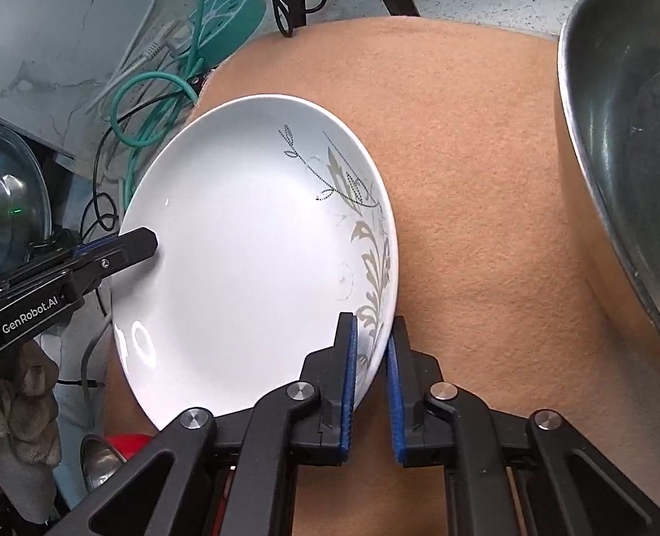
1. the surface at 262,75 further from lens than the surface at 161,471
Yep
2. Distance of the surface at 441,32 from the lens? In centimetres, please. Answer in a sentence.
In this image, the depth of the surface at 441,32 is roughly 14.7 centimetres.
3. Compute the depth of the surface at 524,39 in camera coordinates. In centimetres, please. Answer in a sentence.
Looking through the camera, the surface at 524,39 is about 12.6 centimetres away.
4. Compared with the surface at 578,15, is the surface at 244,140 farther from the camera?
Yep
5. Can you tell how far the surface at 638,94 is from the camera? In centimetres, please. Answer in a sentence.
Along the camera's viewing axis, the surface at 638,94 is 6.5 centimetres out.
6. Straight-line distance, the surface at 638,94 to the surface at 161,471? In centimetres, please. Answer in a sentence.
The estimated distance from the surface at 161,471 to the surface at 638,94 is 16.8 centimetres.
